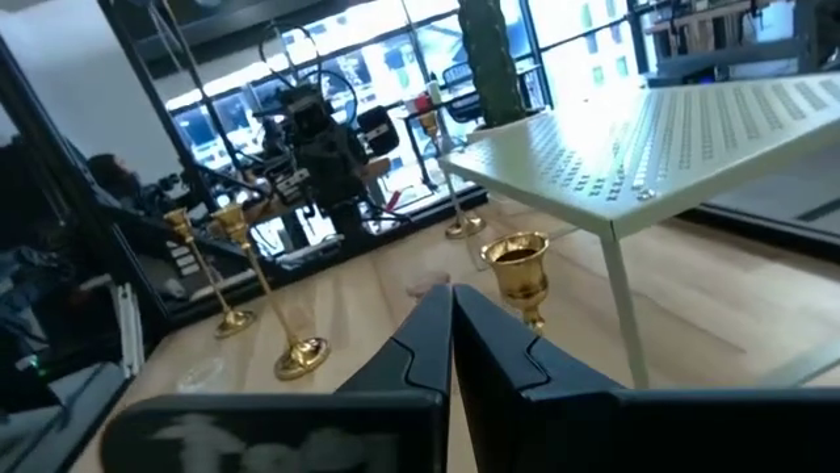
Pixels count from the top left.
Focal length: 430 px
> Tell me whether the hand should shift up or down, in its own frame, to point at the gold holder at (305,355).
Down.
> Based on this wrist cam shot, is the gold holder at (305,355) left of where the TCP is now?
Yep.
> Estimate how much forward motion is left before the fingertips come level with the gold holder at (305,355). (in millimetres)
302 mm forward.
